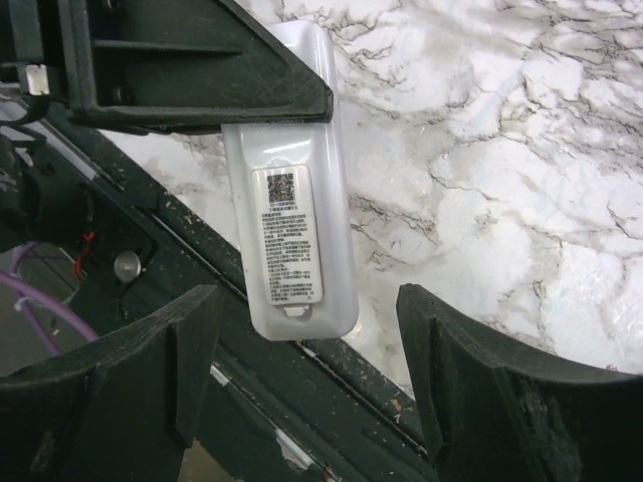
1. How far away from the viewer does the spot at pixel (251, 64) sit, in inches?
5.4 in.
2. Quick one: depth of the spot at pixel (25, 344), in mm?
408 mm.
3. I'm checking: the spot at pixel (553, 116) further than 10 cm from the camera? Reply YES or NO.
YES.
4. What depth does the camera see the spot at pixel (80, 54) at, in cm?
12.8 cm.
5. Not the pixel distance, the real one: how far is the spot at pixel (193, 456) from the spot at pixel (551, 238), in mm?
345 mm.
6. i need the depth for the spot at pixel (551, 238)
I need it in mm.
283 mm.
